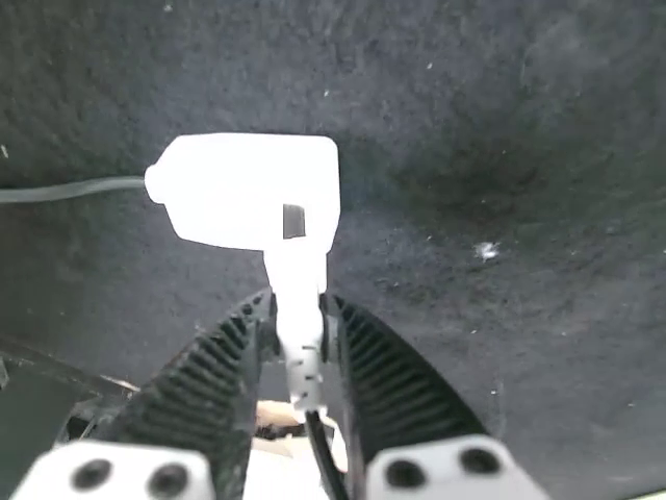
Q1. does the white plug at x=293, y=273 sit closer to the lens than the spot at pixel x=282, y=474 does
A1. yes

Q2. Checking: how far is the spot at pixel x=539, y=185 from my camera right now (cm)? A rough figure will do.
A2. About 13 cm.

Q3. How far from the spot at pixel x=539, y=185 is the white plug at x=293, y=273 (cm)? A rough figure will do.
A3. 7 cm

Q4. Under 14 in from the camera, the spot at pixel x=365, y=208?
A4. yes

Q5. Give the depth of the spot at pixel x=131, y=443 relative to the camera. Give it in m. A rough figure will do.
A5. Maybe 0.08 m.

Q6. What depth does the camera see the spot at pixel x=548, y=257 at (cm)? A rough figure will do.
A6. That's 15 cm.

